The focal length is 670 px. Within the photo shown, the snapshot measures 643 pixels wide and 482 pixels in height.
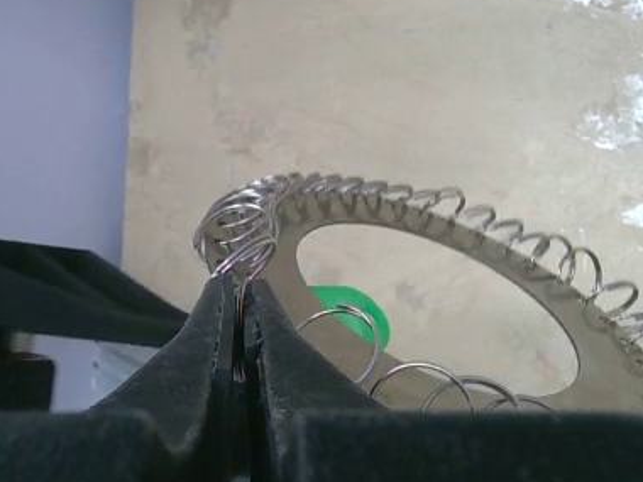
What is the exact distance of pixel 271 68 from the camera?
55.6 cm

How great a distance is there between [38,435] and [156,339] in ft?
0.495

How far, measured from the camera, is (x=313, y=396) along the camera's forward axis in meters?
0.083

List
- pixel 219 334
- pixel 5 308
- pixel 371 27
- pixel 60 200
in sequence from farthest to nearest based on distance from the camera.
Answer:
pixel 60 200, pixel 371 27, pixel 5 308, pixel 219 334

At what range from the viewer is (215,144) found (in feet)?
2.013

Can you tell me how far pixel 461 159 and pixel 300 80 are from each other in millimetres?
164

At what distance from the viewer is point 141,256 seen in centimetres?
72.1

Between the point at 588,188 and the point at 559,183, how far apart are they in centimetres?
1.6

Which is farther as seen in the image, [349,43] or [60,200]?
[60,200]

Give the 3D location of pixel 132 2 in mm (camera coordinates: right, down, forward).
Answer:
(-213, -271, 729)

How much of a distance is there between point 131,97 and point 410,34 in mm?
388

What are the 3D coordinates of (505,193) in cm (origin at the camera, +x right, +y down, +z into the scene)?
(10.8, -2.8, 40.9)

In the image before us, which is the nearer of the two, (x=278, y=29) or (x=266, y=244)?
(x=266, y=244)

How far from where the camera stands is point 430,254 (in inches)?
17.65

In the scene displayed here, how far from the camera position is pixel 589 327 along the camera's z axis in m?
0.219

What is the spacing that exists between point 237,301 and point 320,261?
39.1 cm

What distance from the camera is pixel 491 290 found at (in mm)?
418

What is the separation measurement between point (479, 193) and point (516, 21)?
0.104m

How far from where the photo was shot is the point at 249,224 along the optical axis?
6.93 inches

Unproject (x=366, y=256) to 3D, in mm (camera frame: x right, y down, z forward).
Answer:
(31, 11, 488)

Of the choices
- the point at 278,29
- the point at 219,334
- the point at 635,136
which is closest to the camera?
the point at 219,334

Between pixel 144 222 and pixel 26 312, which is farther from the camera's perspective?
pixel 144 222

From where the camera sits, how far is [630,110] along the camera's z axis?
357mm
